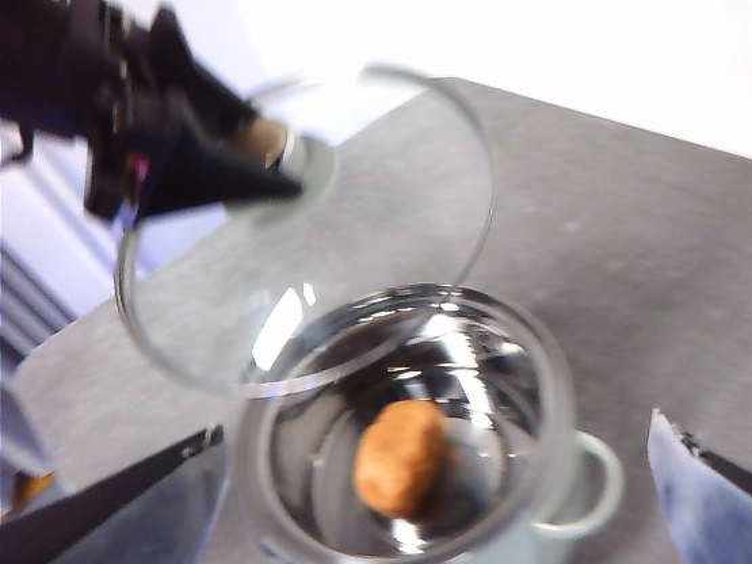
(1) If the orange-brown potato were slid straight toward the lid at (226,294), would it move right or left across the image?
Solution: left
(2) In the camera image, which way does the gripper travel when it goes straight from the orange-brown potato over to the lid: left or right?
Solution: left
